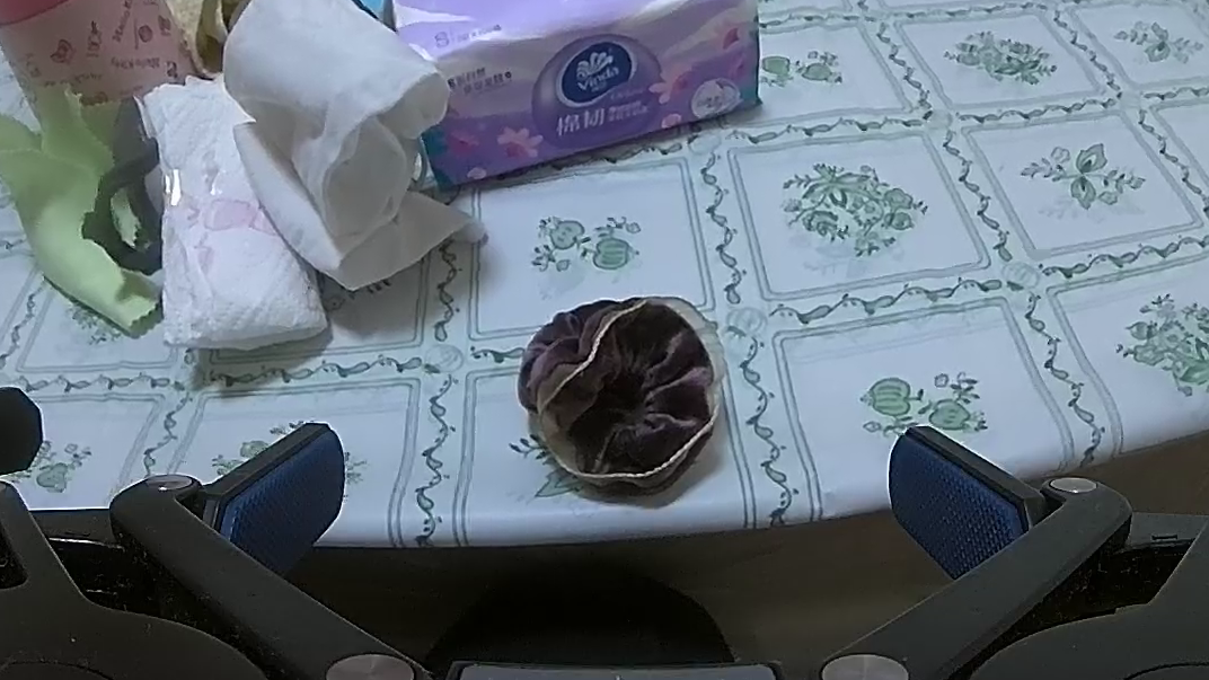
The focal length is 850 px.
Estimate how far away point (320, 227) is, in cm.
27.5
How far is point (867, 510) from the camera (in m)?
0.225
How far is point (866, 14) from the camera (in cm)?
39.9
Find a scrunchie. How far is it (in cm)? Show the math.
Position in the image: (619, 394)
Edge pixels: (620, 300), (620, 493)
Span in the image = 493 - 300 = 193 px
Actual span: about 5.4 cm
Depth = focal length * actual span / span in the image = 850 * 5.4 / 193 = 23.8 cm
